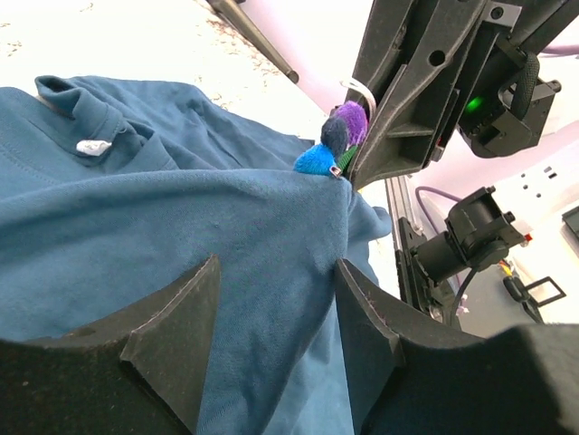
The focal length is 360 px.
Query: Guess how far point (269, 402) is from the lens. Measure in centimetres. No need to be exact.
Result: 15 cm
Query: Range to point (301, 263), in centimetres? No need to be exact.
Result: 15 cm
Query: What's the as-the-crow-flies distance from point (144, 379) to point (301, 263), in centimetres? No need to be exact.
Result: 8 cm
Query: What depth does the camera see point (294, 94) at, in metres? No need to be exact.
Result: 0.60 m
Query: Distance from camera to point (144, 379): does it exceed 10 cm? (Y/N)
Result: N
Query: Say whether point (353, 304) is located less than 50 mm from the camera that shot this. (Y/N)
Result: N
